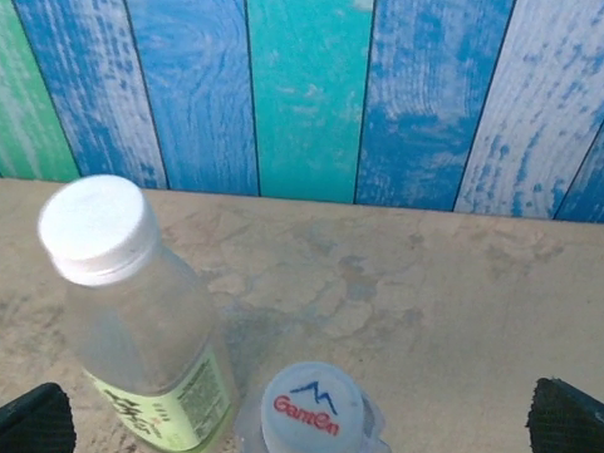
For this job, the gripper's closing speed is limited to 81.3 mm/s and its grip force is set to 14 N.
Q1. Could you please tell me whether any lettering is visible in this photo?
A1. Yes, there is.

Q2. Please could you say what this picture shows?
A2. It shows two capped bottles on a mottled brownish surface in front of a colourful plank-patterned backdrop, with dark gripper tips at the lower corners.

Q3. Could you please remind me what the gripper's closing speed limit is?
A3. The gripper's closing speed is limited to 81.3 mm/s.

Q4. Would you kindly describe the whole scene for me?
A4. Two bottles with pale caps stand on a worn, brownish-grey surface, one with a green and yellowish label and the other mostly cut off at the bottom edge. Behind them is a backdrop of plank-like stripes in blue, green, teal and whitish tones. Dark gripper tips show at the lower left and right corners.

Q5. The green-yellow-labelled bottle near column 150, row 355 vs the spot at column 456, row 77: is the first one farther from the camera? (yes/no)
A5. No.

